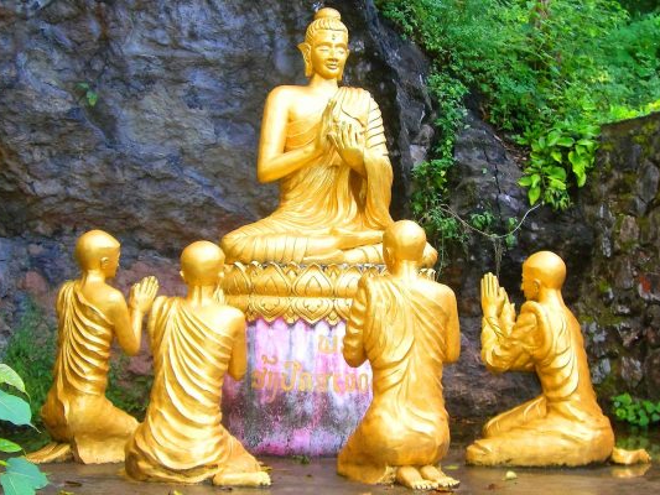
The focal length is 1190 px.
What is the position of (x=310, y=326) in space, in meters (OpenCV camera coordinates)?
(-0.12, 0.46, 6.91)

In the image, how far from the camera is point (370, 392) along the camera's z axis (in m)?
6.99

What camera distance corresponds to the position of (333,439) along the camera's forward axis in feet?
22.7

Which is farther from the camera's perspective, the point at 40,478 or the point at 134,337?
the point at 134,337

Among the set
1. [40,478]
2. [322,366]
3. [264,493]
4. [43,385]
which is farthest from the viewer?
[43,385]

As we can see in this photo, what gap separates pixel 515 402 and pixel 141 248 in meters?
3.24

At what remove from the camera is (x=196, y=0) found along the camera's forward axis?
9.96 m

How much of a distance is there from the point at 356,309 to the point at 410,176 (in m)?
4.25

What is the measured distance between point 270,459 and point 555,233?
3.85m

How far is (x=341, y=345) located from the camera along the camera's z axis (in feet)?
22.8

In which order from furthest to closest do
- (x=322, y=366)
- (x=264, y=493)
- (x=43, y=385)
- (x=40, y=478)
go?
1. (x=43, y=385)
2. (x=322, y=366)
3. (x=264, y=493)
4. (x=40, y=478)

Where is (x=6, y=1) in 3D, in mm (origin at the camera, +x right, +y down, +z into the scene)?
(-2539, -1931, 9319)

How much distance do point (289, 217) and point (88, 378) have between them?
173cm

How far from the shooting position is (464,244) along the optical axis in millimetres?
9668

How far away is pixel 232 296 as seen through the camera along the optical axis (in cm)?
711

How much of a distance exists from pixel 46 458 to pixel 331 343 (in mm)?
1725

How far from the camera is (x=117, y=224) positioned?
31.5ft

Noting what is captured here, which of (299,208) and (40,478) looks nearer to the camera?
(40,478)

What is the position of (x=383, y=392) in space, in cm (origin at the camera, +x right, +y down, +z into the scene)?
(26, 70, 574)

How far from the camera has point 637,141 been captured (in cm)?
928

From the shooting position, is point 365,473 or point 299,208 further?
point 299,208

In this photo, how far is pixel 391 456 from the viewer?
5636 millimetres

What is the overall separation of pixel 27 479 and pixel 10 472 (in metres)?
0.06
